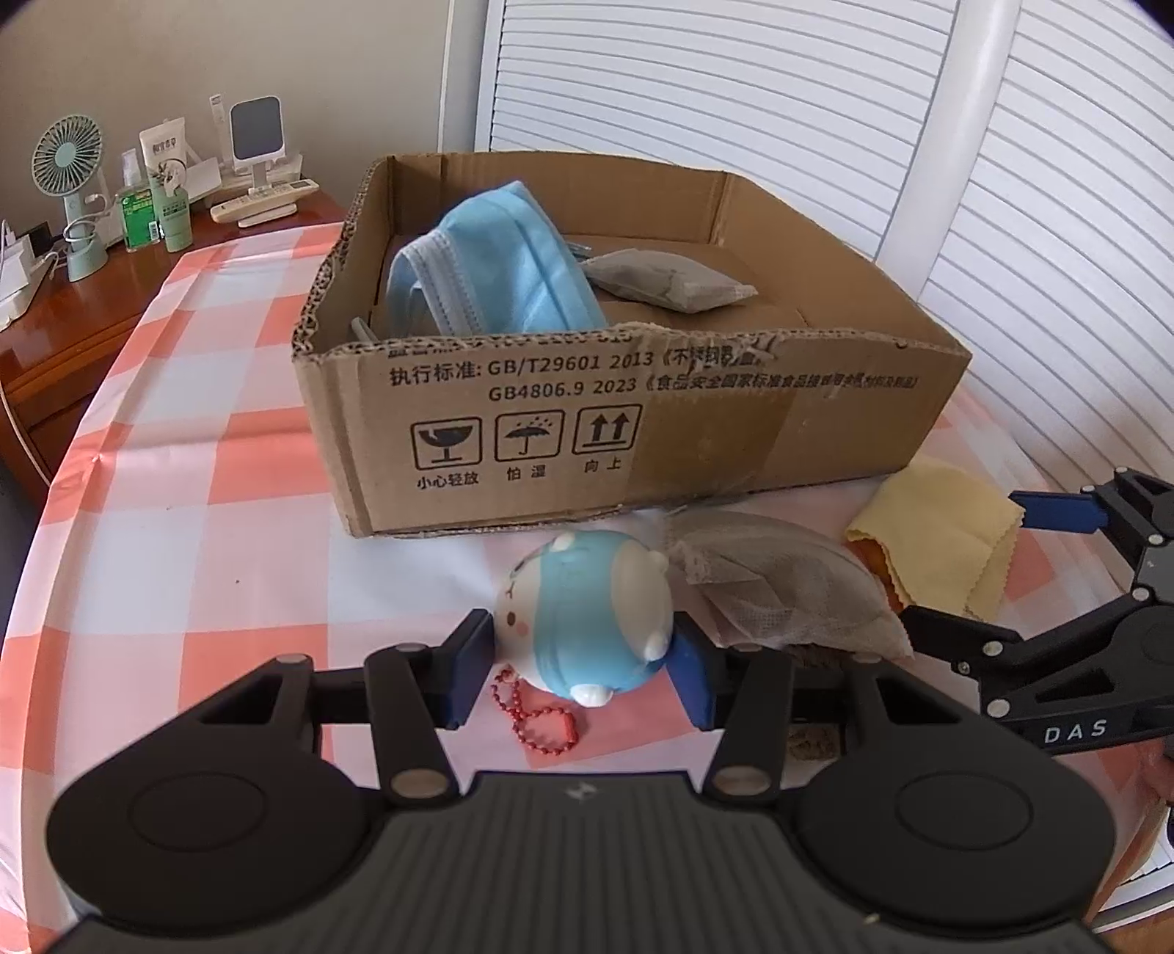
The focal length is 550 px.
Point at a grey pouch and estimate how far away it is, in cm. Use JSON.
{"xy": [668, 279], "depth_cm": 26.8}
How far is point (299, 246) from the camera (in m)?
0.333
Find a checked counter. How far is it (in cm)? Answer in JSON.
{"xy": [192, 439], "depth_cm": 20.1}
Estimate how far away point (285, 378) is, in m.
0.236
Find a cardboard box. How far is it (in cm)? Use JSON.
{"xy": [624, 434], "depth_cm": 17.0}
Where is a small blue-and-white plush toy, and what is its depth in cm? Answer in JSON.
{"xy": [582, 622], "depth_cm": 12.2}
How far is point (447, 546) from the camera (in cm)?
18.6
